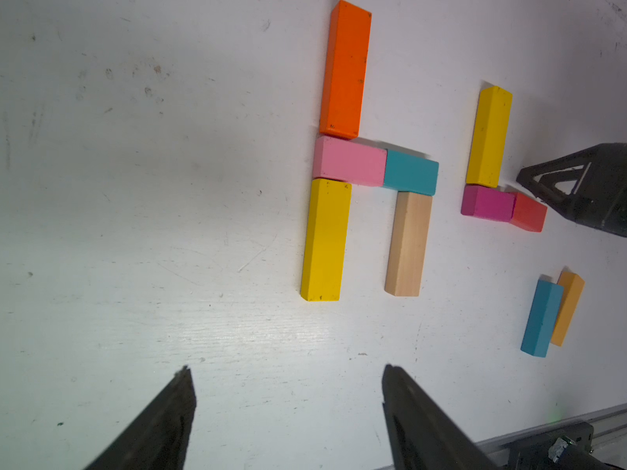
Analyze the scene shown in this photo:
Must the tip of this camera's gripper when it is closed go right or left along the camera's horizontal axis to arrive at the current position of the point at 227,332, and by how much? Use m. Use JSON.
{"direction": "left", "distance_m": 0.058}

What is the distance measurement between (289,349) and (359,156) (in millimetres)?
157

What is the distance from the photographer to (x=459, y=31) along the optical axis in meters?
0.256

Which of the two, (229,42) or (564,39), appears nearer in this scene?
(229,42)

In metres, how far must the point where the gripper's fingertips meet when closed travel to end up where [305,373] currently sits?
0.145

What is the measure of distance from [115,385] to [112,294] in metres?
0.058

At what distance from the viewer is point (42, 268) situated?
14.3 cm

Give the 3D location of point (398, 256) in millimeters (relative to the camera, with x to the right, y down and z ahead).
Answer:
(75, 18, 242)

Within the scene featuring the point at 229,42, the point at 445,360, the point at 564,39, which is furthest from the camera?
the point at 564,39

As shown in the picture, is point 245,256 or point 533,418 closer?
point 245,256

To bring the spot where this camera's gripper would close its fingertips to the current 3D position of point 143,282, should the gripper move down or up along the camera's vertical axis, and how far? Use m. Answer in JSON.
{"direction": "up", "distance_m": 0.020}

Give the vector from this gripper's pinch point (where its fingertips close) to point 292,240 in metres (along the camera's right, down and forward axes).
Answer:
(-0.010, -0.045, 0.112)

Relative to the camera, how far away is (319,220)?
0.659 feet

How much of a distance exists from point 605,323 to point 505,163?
0.347 m

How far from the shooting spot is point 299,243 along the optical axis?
210mm

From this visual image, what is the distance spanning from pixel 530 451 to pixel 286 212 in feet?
1.480

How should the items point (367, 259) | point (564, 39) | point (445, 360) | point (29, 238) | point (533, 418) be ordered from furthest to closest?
1. point (533, 418)
2. point (564, 39)
3. point (445, 360)
4. point (367, 259)
5. point (29, 238)

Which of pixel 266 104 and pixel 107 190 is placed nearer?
pixel 107 190

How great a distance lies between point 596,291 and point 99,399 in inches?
24.23

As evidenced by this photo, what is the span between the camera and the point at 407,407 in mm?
82

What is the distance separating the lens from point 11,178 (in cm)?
13.3

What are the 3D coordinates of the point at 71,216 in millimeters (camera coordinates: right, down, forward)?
(-145, -11, 146)

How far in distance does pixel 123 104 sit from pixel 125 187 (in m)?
0.047

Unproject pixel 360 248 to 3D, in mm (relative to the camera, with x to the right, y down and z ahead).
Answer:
(41, 11, 236)

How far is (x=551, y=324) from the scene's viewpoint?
0.352 m

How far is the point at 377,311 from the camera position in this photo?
0.828 ft

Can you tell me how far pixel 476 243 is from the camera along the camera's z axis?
30.0cm
